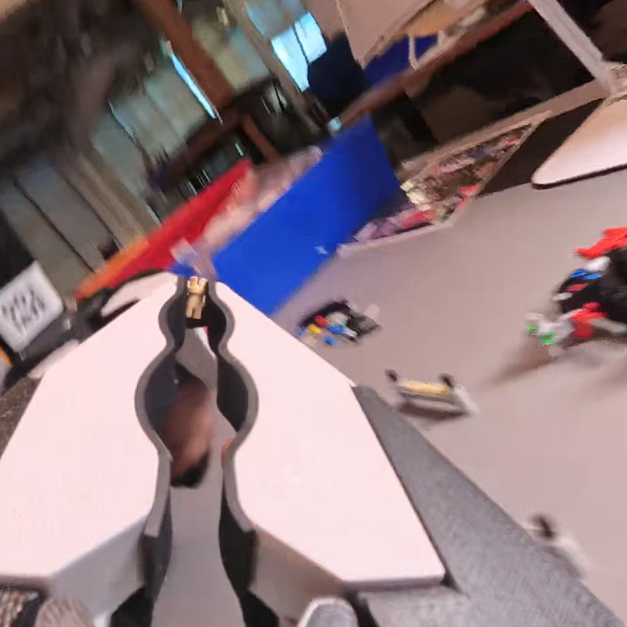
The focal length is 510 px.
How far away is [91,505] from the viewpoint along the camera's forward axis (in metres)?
0.07

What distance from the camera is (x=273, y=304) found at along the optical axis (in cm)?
61.9

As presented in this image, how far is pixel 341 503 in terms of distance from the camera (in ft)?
0.24

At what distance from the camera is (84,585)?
0.195 ft

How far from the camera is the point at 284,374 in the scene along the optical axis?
98mm

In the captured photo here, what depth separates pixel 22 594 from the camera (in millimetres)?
54

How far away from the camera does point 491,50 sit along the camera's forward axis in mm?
1887

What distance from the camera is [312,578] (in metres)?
0.07
